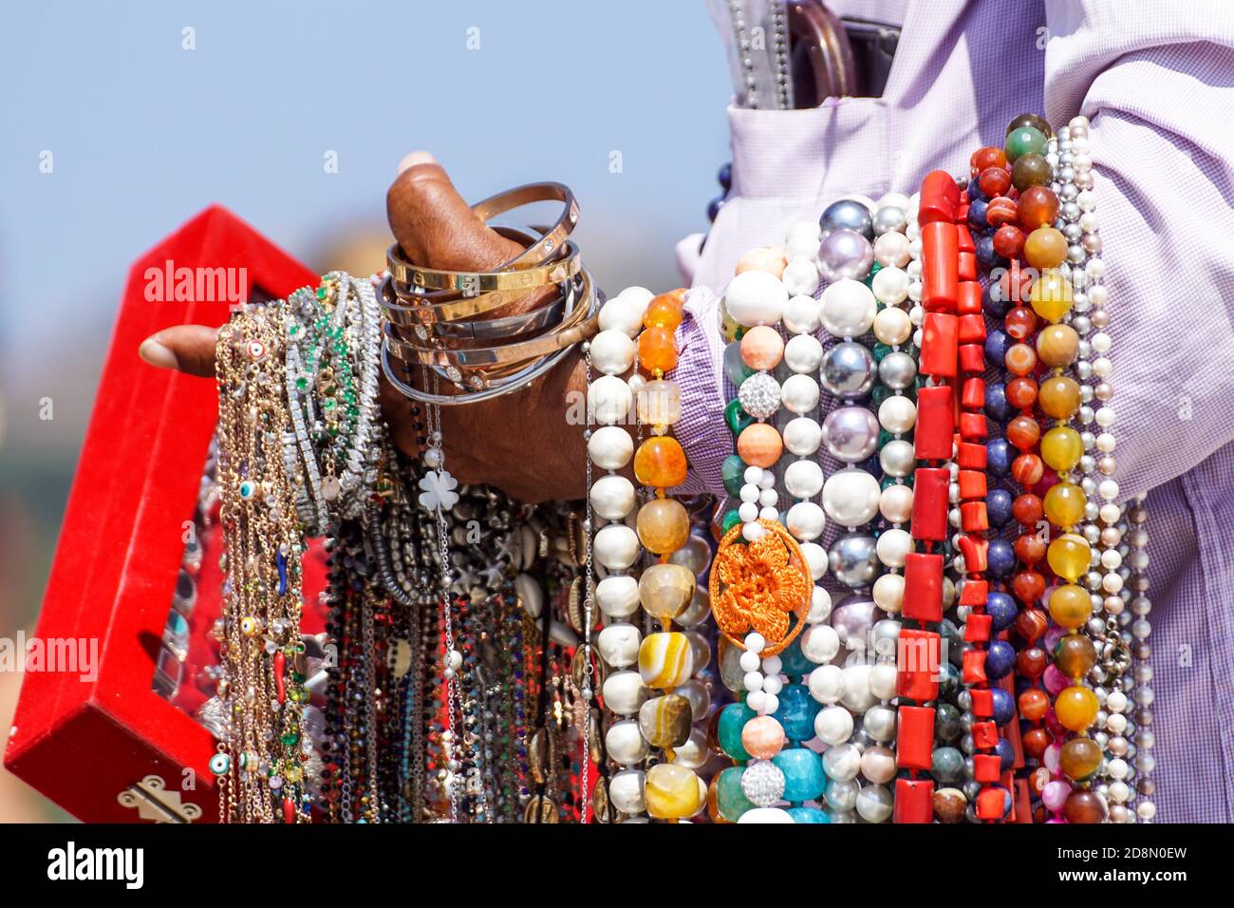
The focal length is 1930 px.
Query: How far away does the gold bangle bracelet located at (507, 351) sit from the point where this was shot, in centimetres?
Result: 63.6 centimetres
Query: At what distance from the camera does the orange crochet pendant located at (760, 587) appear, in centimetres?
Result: 61.0 centimetres
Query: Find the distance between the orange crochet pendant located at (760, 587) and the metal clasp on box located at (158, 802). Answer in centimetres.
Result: 26.7 centimetres
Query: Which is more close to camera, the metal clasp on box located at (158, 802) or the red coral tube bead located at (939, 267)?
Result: the red coral tube bead
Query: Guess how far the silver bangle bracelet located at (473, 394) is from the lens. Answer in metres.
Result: 0.648 metres
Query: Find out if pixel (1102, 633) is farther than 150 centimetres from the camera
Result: nope
